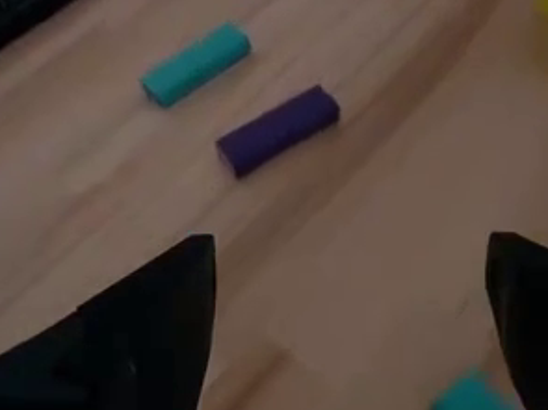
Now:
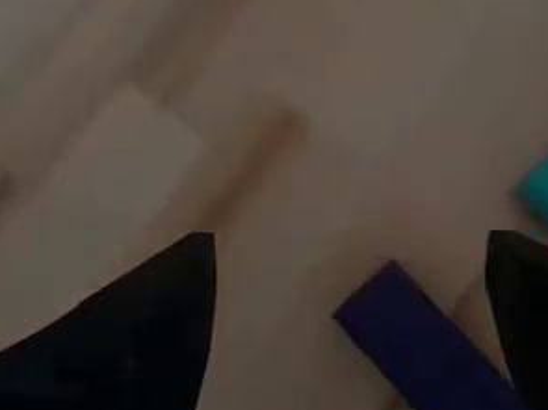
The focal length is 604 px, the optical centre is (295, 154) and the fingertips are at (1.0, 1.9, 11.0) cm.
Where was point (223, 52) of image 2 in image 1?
[240, 306]
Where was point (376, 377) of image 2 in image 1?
out of view
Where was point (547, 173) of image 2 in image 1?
[448, 399]
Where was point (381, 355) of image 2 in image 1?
out of view
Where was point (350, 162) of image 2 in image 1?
[318, 385]
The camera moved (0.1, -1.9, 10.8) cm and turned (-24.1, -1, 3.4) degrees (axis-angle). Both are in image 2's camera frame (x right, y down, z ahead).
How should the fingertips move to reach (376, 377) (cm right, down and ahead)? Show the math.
Match in image 1: out of view, so can't triangulate
Estimated depth ≈ 17.8 cm
Right of the camera = (x - centre x) × depth / focal length = (376 - 295) × 17.8 / 604 = 2.4 cm
Down from the camera = (y - centre y) × depth / focal length = (377 - 154) × 17.8 / 604 = 6.6 cm
Offset = (right, down, depth) - fingertips = (2.4, 6.6, 17.8) - (1.0, 1.9, 11.0) = (1.4, 4.7, 6.8) cm
Between the fingers? no
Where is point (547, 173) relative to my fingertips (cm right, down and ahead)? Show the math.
Match in image 1: (448, 399)
Lens distortion: small
With the camera's turn undone = (448, 399) rotated by (24.1, 1, -3.4) degrees = (454, 124)
Shift in x = 454 - 547 = -93 px
Pixels from centre = 454 - 295 = 159 px
Depth = (focal length × move right - pixels from centre × move ahead) / shift = (604 × 0.1 - 159 × 10.8) / (-93) = (60.4 - 1717.2) / (-93) = -1656.8 / (-93) = 17.8 cm
Right of the camera = (x - centre x) × depth / focal length = (547 - 295) × 17.8 / 604 = 7.4 cm
Down from the camera = (y - centre y) × depth / focal length = (173 - 154) × 17.8 / 604 = 0.6 cm
Offset = (right, down, depth) - fingertips = (7.4, 0.6, 17.8) - (1.0, 1.9, 11.0) = (6.4, -1.3, 6.8) cm
Between the fingers? no
